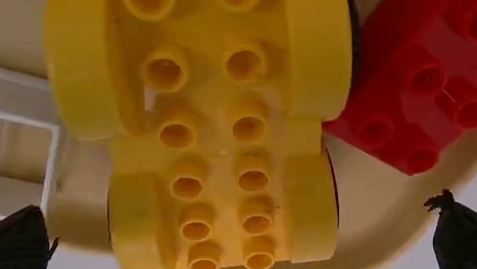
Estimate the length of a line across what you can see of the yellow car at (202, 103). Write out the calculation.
True span ≈ 5.6 cm
Edge pixels: (59, 112), (348, 95)
Span in the image = √((348 - 59)² + (112 - 95)²) = 289 px
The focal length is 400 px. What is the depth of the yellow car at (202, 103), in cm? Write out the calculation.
Depth = focal length × true span / span in the image = 400 × 5.6 / 289 = 7.8 cm
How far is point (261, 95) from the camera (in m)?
0.085
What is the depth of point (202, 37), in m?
0.077
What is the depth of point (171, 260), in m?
0.101
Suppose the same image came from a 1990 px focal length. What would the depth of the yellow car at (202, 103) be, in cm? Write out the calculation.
Depth = focal length × true span / span in the image = 1990 × 5.6 / 289 = 38.6 cm
